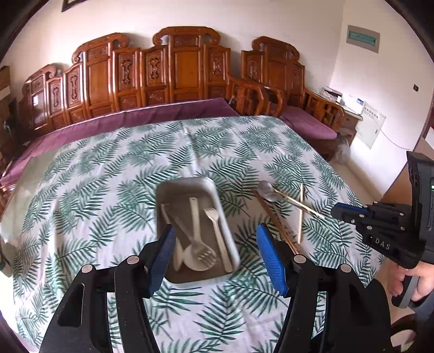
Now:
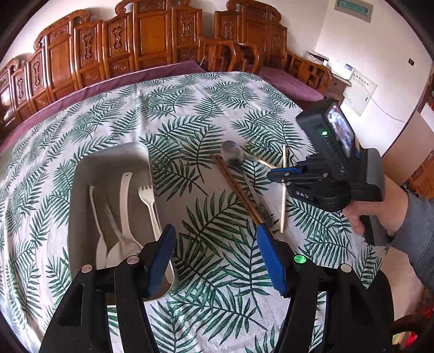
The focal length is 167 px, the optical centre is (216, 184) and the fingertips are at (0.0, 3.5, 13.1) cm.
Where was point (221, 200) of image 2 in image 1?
[260, 221]
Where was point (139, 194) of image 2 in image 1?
[206, 213]
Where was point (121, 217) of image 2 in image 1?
[193, 227]
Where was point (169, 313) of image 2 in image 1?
[224, 294]
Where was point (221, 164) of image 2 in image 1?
[259, 197]
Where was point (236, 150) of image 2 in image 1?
[269, 188]
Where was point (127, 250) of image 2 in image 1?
[197, 250]
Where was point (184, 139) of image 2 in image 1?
[231, 177]
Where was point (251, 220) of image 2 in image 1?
[278, 234]
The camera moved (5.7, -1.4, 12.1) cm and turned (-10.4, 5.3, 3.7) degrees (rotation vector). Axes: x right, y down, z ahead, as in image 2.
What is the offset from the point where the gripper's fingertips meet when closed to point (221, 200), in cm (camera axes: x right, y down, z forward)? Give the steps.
In image 1: (260, 221)
Lens distortion: too large to triangulate
Estimated depth: about 24.5 cm
Right of the camera = (x - centre x) * depth / focal length = (221 - 216) * 24.5 / 167 = 0.7 cm
Down from the camera = (y - centre y) * depth / focal length = (200 - 184) * 24.5 / 167 = 2.3 cm
Offset = (right, down, depth) - fingertips = (0.7, 2.3, 24.5) - (0.0, 3.5, 13.1) = (0.7, -1.2, 11.4) cm
Between the fingers? no
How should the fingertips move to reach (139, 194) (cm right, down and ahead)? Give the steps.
In image 1: (206, 213)
Lens distortion: too large to triangulate
Estimated depth: about 21.0 cm
Right of the camera: about -10.5 cm
Down from the camera: about 1.3 cm
Offset = (right, down, depth) - fingertips = (-10.5, 1.3, 21.0) - (0.0, 3.5, 13.1) = (-10.5, -2.2, 7.9) cm
Between the fingers? no
